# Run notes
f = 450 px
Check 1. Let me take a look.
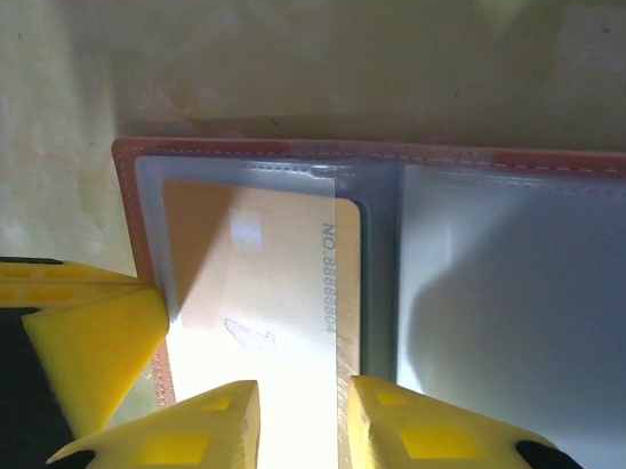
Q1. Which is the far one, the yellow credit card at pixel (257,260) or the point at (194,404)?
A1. the yellow credit card at pixel (257,260)

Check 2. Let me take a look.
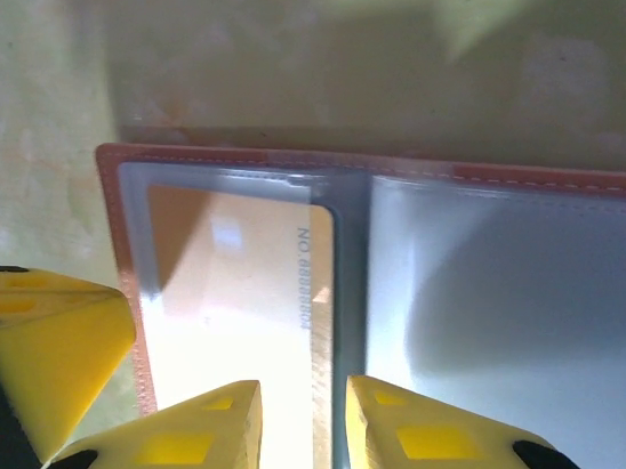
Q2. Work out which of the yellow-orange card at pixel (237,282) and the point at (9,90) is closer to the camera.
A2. the yellow-orange card at pixel (237,282)

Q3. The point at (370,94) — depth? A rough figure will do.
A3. 9 centimeters

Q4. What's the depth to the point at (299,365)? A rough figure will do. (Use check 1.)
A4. 11 centimeters

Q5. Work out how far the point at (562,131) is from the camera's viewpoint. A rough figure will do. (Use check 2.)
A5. 8 centimeters

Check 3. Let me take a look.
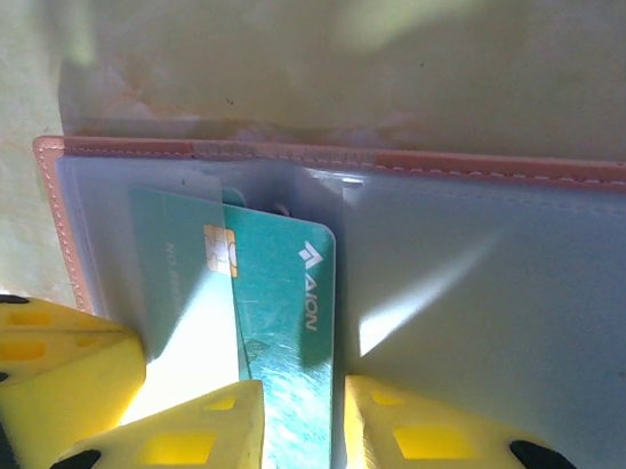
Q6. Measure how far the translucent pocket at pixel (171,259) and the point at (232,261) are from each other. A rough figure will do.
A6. 2 centimeters

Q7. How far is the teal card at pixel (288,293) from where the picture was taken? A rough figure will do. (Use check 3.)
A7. 9 centimeters

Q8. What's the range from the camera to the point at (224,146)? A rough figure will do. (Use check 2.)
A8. 11 centimeters

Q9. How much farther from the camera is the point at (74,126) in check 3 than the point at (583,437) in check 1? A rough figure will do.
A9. 3 centimeters

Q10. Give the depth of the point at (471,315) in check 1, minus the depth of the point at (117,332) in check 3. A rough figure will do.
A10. -3 centimeters

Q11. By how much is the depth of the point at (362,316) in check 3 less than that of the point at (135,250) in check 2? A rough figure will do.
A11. 4 centimeters

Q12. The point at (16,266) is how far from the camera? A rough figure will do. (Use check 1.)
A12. 12 centimeters

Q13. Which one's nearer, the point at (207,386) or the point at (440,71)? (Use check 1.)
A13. the point at (440,71)

